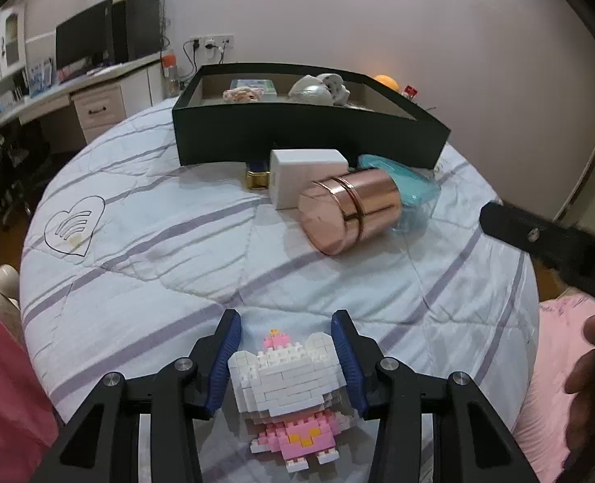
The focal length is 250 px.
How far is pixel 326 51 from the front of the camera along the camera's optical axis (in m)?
1.068

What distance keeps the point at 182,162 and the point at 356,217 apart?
155 millimetres

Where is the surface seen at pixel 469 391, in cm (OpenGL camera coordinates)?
(5.6, -4.7, -5.5)

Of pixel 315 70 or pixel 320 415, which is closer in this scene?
pixel 320 415

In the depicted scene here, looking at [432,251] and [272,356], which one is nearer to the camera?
[272,356]

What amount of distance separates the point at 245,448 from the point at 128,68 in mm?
1252

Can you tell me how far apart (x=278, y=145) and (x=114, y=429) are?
21.5cm

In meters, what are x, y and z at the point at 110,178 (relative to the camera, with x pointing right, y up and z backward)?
(-0.167, 0.059, -0.175)

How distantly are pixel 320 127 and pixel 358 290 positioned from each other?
140 mm

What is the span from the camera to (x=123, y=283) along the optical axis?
0.116 metres

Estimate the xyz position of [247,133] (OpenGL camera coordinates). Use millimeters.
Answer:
(-40, 89, -190)

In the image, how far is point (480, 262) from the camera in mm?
167

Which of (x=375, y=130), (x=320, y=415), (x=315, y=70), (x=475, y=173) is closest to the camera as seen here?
(x=320, y=415)

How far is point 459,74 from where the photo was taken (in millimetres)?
1049

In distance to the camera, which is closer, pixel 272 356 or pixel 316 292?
pixel 272 356

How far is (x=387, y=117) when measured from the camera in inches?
7.95

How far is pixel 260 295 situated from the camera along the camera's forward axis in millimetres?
127

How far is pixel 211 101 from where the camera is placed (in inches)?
12.57

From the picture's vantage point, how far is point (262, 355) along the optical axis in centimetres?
9.2

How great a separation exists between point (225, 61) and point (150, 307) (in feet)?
4.814

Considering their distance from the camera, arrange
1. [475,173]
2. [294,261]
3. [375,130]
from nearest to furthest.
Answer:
1. [294,261]
2. [375,130]
3. [475,173]

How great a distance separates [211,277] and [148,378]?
0.227 ft

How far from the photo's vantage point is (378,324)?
4.86 inches
